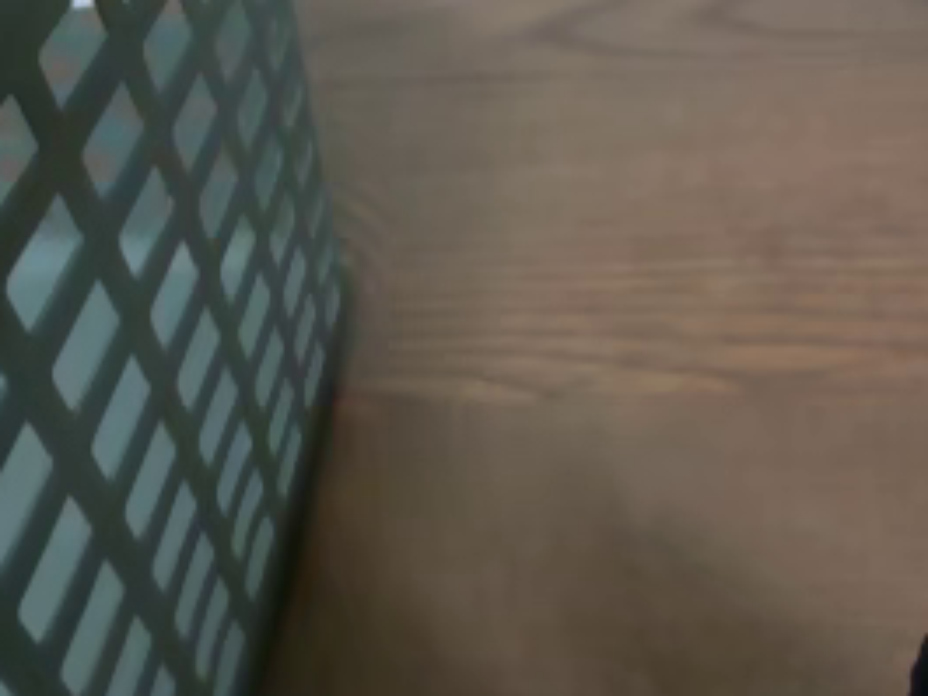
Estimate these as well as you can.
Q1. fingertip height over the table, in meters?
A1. 0.253

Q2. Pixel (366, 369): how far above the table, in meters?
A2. 0.000

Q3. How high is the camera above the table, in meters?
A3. 0.341

